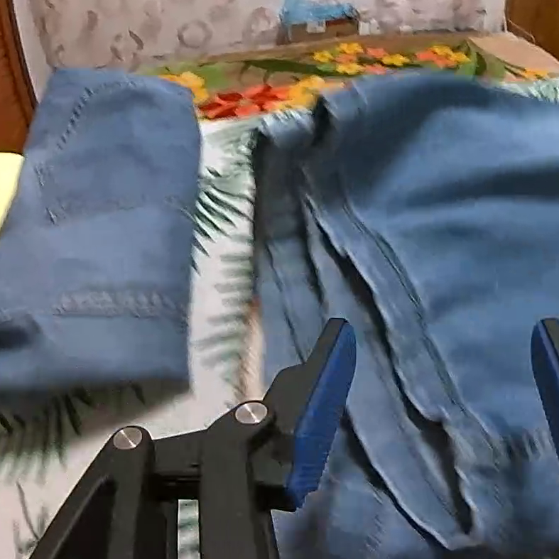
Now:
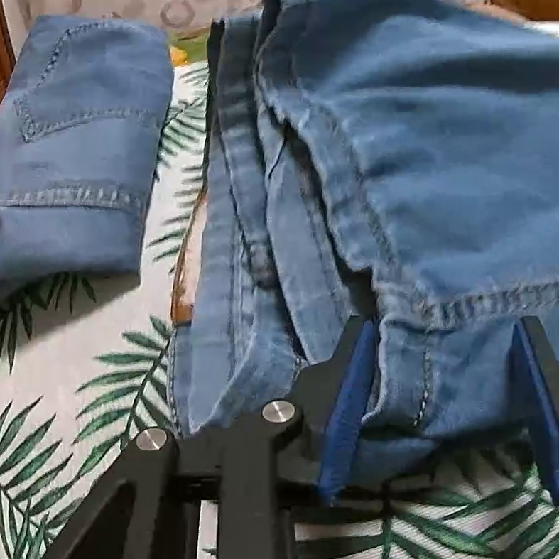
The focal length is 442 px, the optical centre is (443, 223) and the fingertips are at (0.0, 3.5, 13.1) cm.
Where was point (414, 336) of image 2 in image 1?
[489, 477]
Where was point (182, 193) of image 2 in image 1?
[225, 287]
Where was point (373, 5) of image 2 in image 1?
[419, 99]
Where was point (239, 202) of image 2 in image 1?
[296, 329]
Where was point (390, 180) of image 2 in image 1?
[451, 317]
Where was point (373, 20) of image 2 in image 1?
[419, 119]
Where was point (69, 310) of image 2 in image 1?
[118, 410]
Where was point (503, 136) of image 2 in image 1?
[555, 252]
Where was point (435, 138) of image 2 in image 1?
[491, 264]
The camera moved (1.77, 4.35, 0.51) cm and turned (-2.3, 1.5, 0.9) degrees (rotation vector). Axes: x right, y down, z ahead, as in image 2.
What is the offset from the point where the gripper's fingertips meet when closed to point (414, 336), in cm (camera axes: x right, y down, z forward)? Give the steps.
Match in image 1: (489, 477)
Lens distortion: too large to triangulate
Depth ≈ 11.1 cm
Right of the camera = (x - centre x) * depth / focal length = (414 - 443) * 11.1 / 442 = -0.7 cm
Down from the camera = (y - centre y) * depth / focal length = (336 - 223) * 11.1 / 442 = 2.8 cm
Offset = (right, down, depth) - fingertips = (-0.7, 2.8, 11.1) - (0.0, 3.5, 13.1) = (-0.7, -0.7, -2.0) cm
Between the fingers? maybe
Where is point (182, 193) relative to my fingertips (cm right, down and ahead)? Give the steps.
Match in image 1: (225, 287)
Lens distortion: too large to triangulate
Depth ≈ 20.3 cm
Right of the camera ≈ -13.8 cm
Down from the camera ≈ -1.6 cm
Offset = (right, down, depth) - fingertips = (-13.8, -1.6, 20.3) - (0.0, 3.5, 13.1) = (-13.8, -5.1, 7.2) cm
Between the fingers? no
